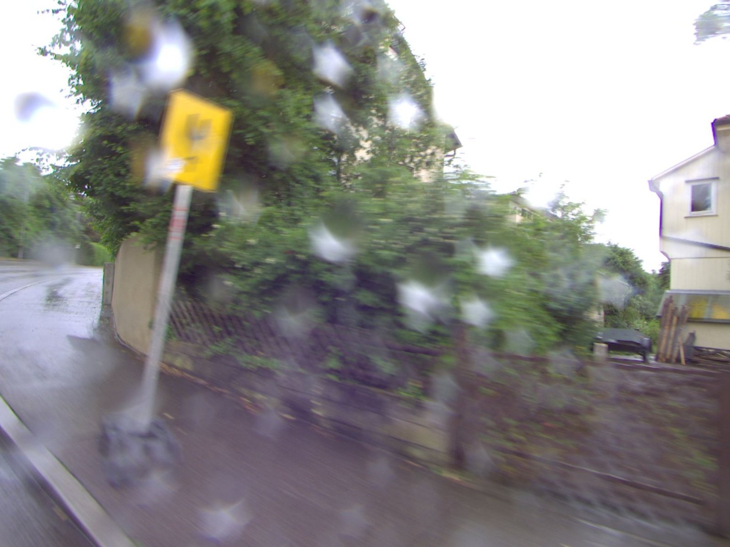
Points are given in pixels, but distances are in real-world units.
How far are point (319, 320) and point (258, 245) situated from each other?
44.2 inches

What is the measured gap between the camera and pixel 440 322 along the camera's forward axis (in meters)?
4.89

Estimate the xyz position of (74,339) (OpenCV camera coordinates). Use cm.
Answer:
(-477, 104, 738)

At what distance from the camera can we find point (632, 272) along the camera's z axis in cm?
3260

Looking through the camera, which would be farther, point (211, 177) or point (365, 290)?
point (365, 290)

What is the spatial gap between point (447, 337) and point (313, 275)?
1.71 meters

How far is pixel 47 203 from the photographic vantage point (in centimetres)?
5229

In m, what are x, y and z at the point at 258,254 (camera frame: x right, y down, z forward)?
(-1.42, -0.24, 6.00)

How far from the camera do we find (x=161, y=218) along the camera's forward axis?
21.4 feet

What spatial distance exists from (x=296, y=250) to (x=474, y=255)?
2.12 meters

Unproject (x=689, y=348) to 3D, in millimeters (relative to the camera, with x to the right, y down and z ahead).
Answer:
(9432, 2085, 12983)

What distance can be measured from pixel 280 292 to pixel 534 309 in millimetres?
3508

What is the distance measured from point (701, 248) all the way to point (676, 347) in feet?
12.4

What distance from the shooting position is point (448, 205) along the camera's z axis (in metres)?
4.49

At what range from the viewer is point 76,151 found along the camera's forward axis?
681cm

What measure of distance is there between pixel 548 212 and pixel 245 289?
9.58m

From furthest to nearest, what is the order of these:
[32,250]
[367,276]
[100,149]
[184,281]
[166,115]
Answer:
[32,250] → [184,281] → [100,149] → [367,276] → [166,115]

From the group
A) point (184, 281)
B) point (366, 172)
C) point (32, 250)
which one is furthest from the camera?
point (32, 250)

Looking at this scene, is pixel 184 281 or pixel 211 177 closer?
pixel 211 177

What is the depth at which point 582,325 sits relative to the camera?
7439 mm

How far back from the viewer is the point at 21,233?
4364 cm

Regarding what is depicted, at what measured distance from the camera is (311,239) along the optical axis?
5.39 metres

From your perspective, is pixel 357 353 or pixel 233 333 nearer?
pixel 357 353
